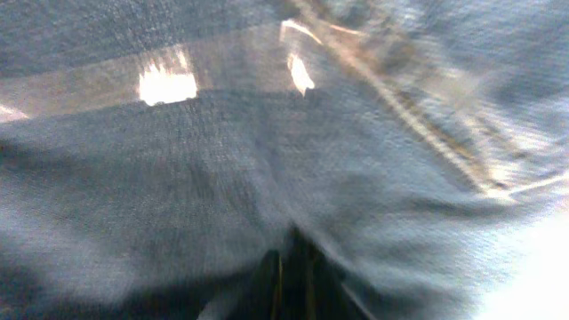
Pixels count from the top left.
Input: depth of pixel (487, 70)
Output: ~10.4 centimetres.
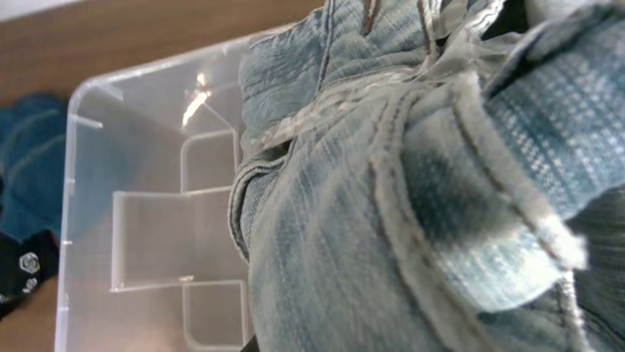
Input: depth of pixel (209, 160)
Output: ~38.0 centimetres.
